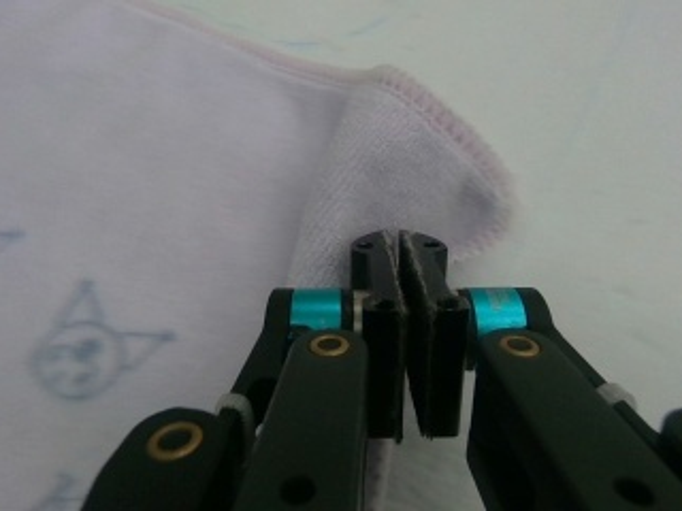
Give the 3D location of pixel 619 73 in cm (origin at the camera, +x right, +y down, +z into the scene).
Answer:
(8.8, -5.8, 14.5)

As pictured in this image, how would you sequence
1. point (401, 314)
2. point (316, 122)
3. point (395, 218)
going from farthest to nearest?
point (316, 122), point (395, 218), point (401, 314)

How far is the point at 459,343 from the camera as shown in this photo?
7.6cm

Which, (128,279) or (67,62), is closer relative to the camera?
(128,279)

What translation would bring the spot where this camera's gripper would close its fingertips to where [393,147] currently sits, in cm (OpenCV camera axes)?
(0.3, -3.3, 0.2)

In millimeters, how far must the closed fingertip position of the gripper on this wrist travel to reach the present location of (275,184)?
41

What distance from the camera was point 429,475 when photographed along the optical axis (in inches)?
3.36

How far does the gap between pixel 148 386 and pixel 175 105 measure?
83 mm

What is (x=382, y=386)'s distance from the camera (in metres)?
0.079

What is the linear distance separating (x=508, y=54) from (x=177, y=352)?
13.4 cm

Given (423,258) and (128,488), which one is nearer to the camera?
(128,488)

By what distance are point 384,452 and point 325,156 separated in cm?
7.2

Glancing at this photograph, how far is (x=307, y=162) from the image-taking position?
0.123 meters

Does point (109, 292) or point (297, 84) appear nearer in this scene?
point (109, 292)

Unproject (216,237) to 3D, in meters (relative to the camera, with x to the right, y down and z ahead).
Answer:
(-0.032, -0.005, 0.120)

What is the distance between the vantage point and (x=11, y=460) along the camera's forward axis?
0.097 meters

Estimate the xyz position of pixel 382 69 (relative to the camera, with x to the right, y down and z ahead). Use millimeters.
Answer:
(13, -57, 141)

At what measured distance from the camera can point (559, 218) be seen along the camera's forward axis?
122mm

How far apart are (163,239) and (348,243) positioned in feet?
0.167

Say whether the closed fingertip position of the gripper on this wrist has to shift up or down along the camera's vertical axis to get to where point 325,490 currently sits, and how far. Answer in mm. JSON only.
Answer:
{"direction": "down", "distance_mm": 17}

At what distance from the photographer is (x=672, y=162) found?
0.425 ft

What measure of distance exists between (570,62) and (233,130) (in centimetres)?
10.9

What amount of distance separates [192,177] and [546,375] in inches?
4.02

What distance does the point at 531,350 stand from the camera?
0.224 ft

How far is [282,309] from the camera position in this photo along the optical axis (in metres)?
0.082

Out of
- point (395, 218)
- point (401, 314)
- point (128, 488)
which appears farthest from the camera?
point (395, 218)

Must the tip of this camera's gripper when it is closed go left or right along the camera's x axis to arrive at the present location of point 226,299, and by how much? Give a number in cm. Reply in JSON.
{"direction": "left", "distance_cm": 3.8}
